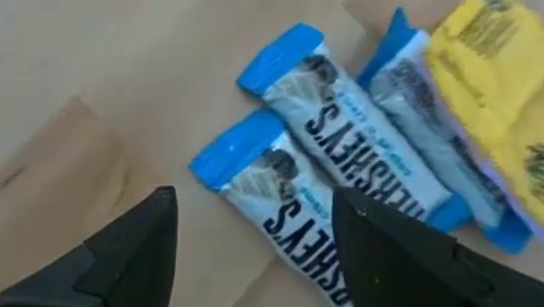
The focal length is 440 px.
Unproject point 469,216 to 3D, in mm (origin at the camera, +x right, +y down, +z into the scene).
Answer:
(70, 22, 168)

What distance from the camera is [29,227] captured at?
0.434 feet

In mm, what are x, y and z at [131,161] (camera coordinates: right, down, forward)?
(-47, 3, 142)

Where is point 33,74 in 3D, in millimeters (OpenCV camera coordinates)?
(-77, -26, 134)

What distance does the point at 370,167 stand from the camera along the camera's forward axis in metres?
0.155

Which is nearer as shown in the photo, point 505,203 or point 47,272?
point 47,272

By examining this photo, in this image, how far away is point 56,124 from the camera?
13.5 centimetres

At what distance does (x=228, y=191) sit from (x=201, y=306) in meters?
0.040

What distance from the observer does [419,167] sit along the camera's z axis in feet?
0.527

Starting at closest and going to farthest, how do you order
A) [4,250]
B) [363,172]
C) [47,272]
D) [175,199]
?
[47,272], [175,199], [4,250], [363,172]

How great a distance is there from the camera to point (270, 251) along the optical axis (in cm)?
15.5

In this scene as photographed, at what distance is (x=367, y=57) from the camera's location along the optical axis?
0.554ft

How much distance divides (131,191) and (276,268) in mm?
56

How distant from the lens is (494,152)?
16.2cm

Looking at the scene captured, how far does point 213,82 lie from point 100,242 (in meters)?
0.088

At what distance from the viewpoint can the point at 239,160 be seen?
144 millimetres

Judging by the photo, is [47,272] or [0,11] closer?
[47,272]

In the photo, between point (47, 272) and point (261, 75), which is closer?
point (47, 272)

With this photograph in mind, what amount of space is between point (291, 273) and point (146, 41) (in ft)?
0.308

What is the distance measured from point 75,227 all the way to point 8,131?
0.122 ft

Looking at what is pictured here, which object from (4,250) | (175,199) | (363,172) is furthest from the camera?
(363,172)

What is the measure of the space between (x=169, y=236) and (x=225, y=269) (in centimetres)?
6.3

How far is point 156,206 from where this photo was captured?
91mm
